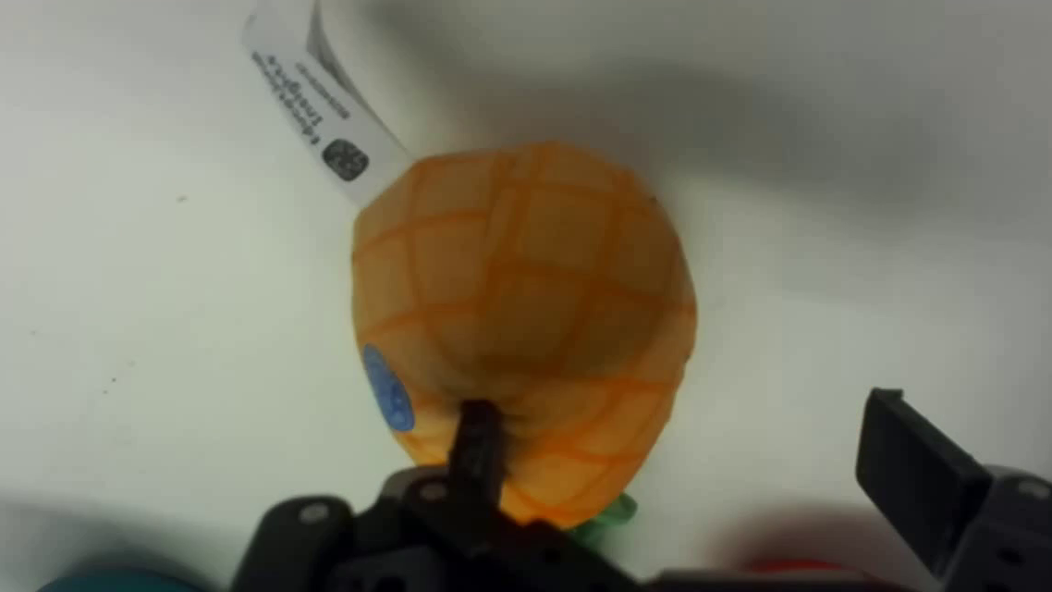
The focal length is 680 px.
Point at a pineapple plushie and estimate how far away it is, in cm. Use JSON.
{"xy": [527, 311], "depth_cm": 14.4}
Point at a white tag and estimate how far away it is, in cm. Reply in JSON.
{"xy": [346, 137], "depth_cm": 16.7}
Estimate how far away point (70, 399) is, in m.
0.249
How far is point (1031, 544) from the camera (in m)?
0.094
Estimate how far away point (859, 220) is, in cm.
19.1
